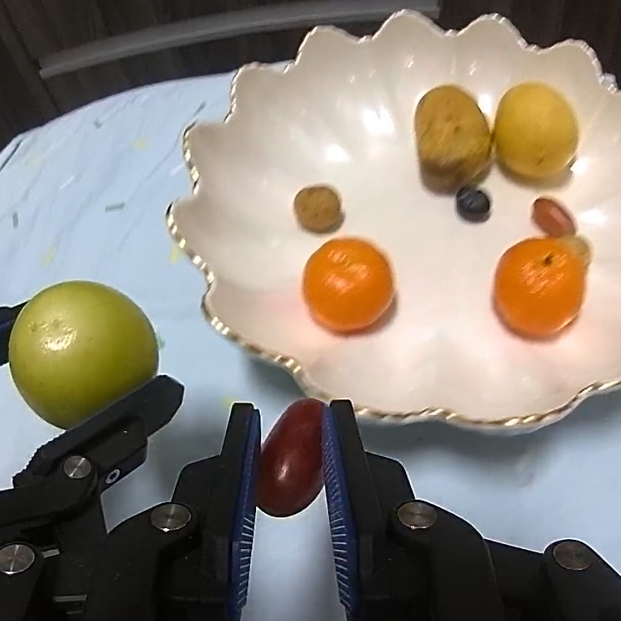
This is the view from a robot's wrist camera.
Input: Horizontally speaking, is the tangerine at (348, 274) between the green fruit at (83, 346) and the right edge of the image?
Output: yes
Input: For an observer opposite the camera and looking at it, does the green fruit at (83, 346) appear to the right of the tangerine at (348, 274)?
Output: yes
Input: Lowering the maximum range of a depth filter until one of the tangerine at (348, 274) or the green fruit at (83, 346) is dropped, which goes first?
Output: the tangerine
